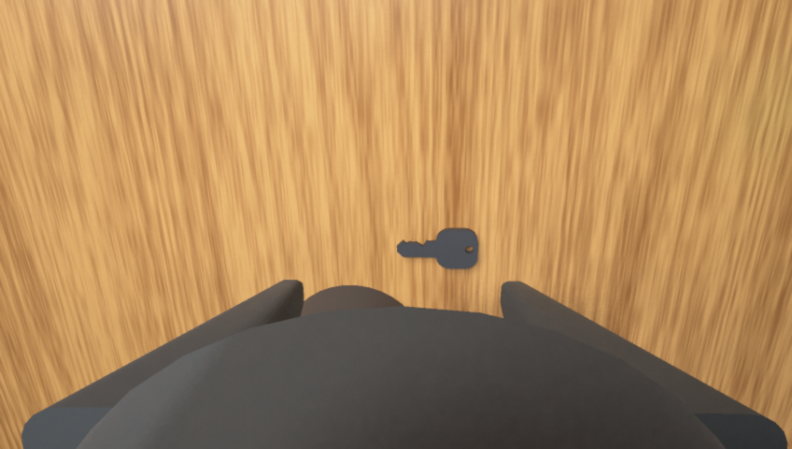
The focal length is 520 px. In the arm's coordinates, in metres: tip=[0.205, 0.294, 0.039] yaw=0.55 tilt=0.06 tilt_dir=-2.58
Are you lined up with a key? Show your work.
Key: pixel (445, 248)
Going straight down, the gripper lands at: (418, 170)
Gap right in the picture ≈ 0.014 m
Gap up in the picture ≈ -0.037 m
Picture right, in the arm's axes = (cos(yaw), sin(yaw)) = (cos(0.55), sin(0.55)) = (0.853, 0.523)
Picture up, in the arm's axes = (-sin(yaw), cos(yaw)) = (-0.523, 0.853)
Move = gap right × picture right + gap up × picture up = 0.014 × (0.853, 0.523) + (-0.037) × (-0.523, 0.853) = (0.031, -0.024) m
New position = tip + move = (0.205, 0.294) + (0.031, -0.024) = (0.236, 0.270) m
Length of the move = √(0.031² + (-0.024)²) = 0.039 m
Lined up (within 0.02 m)? 0.039 ≥ 0.02, so no
